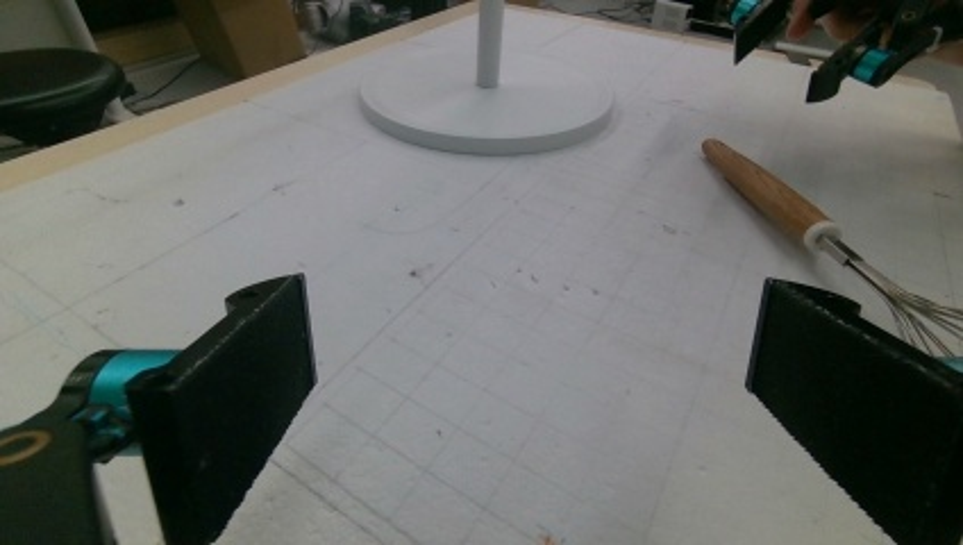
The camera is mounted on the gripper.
Is it the handle seen at <773, 198> or the whisk that's closer to the camera?
the whisk
will need to grip the handle seen at <773, 198>, how wide is it
2.1cm
How far do you reckon the white pole seen at <487, 64> is from the whisk seen at <927, 321>?
32.3cm
